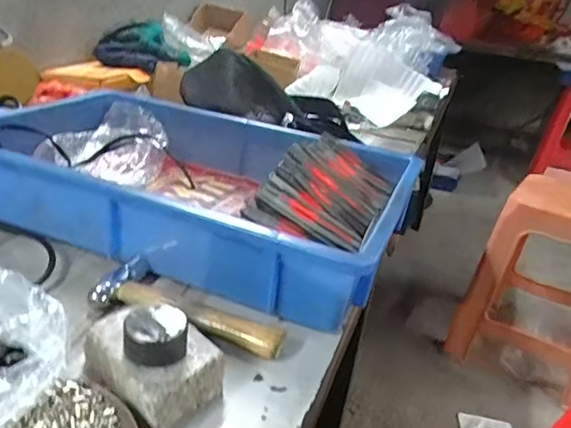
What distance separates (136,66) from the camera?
3.178 ft

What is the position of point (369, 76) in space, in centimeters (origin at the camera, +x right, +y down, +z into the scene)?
(18.2, -30.1, 119.2)

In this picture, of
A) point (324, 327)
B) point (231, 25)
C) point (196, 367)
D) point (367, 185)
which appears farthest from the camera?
point (231, 25)

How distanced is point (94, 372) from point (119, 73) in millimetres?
696

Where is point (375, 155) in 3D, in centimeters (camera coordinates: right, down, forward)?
(10.6, -6.8, 64.0)

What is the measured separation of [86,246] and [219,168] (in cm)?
25.7

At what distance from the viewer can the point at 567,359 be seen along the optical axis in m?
1.42

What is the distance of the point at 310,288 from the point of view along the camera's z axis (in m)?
0.40

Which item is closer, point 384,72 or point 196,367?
point 196,367

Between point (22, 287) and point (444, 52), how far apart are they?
167.5 centimetres

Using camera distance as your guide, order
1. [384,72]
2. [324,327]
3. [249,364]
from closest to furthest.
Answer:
1. [249,364]
2. [324,327]
3. [384,72]

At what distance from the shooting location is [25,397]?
28.6cm

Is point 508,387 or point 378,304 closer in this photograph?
point 508,387

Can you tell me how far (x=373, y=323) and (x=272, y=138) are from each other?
3.652ft

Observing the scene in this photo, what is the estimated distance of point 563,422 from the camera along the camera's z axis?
24.10 inches

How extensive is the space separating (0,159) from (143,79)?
20.56 inches

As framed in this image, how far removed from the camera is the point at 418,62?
1.75m

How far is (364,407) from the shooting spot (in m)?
1.29

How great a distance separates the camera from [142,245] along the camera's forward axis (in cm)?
45.2

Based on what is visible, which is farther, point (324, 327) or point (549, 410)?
point (549, 410)

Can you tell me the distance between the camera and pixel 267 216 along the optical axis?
0.46 meters

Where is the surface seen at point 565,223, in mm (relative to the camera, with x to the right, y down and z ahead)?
(662, 23, 1309)

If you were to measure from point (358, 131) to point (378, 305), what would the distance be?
32.42 inches
